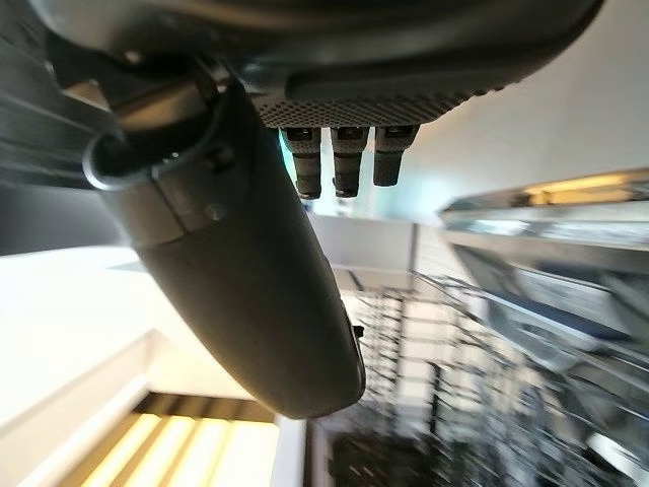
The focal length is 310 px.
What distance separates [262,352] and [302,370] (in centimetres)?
1.4

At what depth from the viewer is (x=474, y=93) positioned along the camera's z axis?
0.065 metres

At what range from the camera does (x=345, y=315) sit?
0.093 m

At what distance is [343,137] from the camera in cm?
13.6

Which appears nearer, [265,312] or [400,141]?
[265,312]

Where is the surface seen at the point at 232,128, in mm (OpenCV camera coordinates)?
(-15, -22, 53)

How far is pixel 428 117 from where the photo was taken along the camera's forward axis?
0.278 feet

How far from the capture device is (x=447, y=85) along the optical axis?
0.198 ft

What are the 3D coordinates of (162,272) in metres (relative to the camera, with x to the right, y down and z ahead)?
(-0.032, 0.004, 0.063)

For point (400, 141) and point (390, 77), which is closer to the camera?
point (390, 77)

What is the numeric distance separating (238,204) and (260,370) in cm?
4.3

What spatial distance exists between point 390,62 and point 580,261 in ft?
1.094

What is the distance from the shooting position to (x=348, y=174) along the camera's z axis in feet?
0.559

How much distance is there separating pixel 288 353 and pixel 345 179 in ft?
0.395

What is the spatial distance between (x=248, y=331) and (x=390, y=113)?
67 mm

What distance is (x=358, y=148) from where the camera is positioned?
14.8 cm

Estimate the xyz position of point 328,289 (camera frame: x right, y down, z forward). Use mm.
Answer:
(1, 9, 79)

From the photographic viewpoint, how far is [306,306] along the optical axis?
7.3 cm

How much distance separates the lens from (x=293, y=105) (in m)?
0.074

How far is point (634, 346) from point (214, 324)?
13.91 inches
